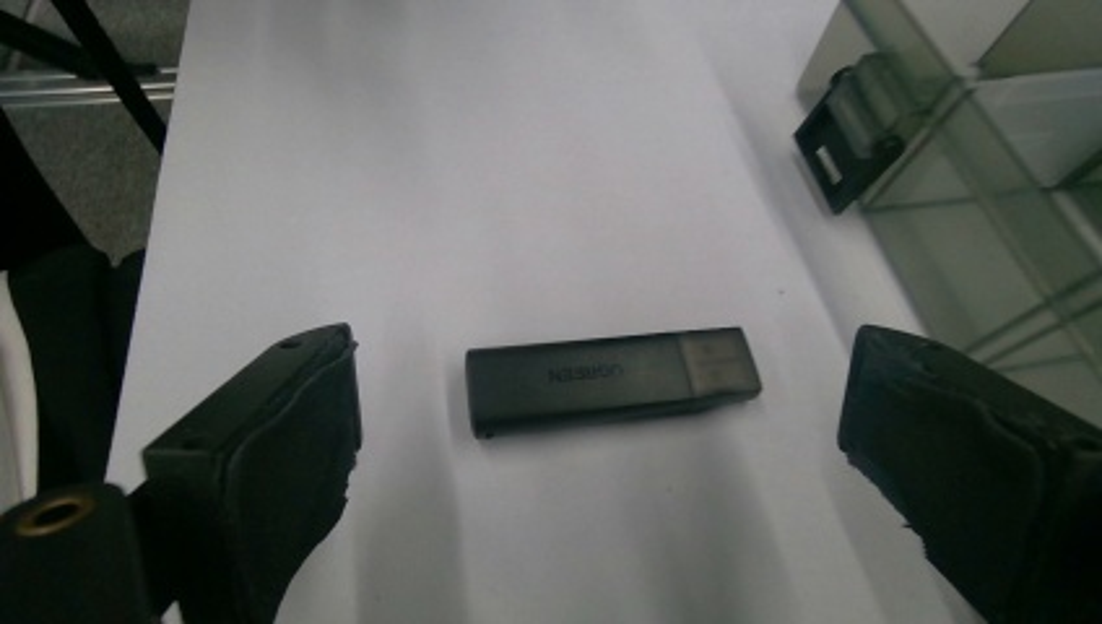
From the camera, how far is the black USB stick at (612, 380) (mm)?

116

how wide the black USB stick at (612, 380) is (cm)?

1.6

